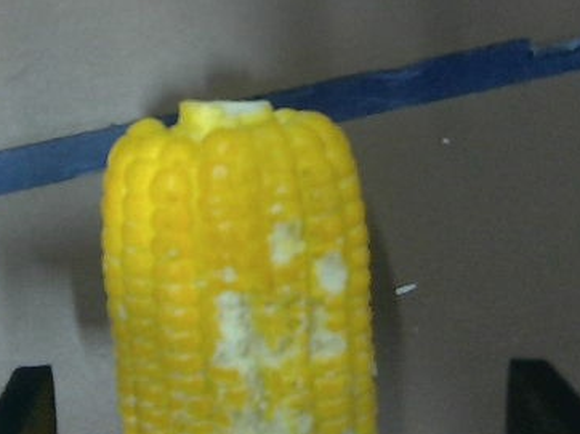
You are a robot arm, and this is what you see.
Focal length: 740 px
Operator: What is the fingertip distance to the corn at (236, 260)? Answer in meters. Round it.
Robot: 0.05
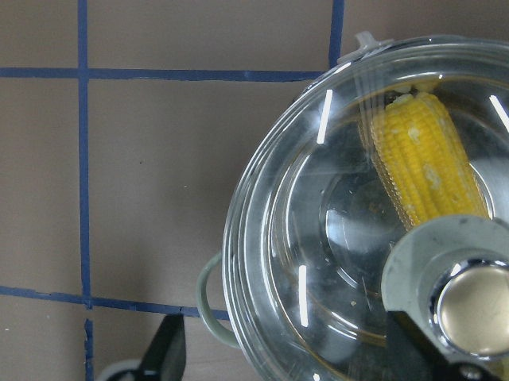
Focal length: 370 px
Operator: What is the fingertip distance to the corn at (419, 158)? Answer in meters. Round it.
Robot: 0.15
